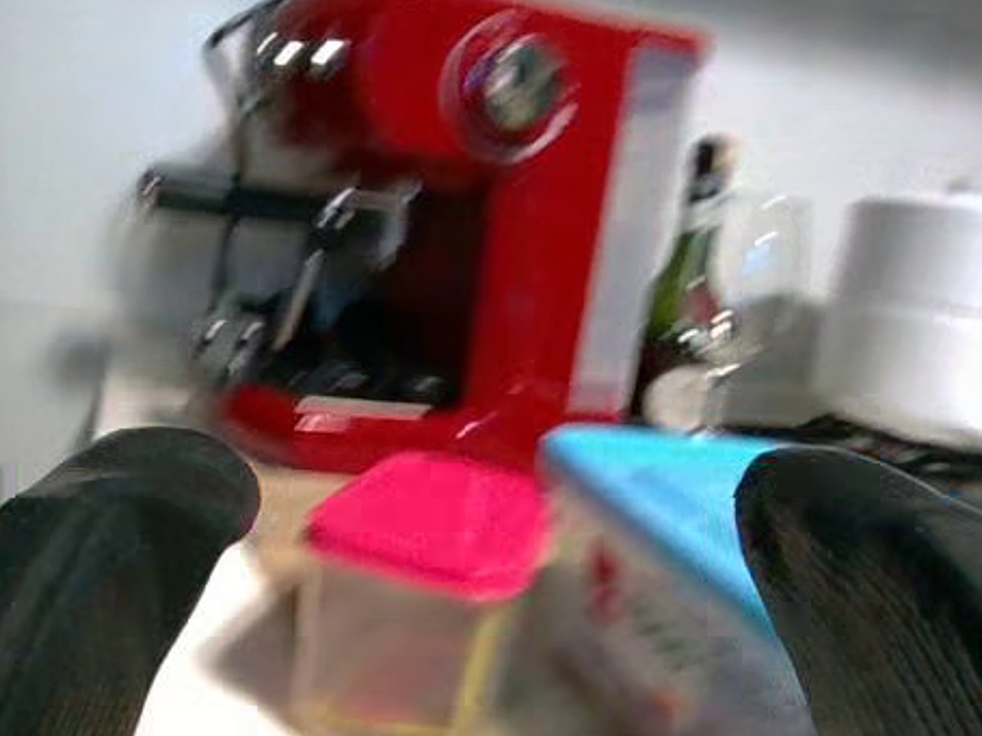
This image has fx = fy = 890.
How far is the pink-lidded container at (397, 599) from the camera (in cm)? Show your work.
Actual span: about 5.7 cm
Edge pixels: (313, 571), (512, 638)
Span in pixels = sqrt((512 - 313)^2 + (638 - 571)^2) = 210 px
Depth = focal length * actual span / span in pixels = 890 * 5.7 / 210 = 24.2 cm
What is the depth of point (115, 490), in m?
0.078
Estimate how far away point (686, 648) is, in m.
0.223
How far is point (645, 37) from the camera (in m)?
0.482
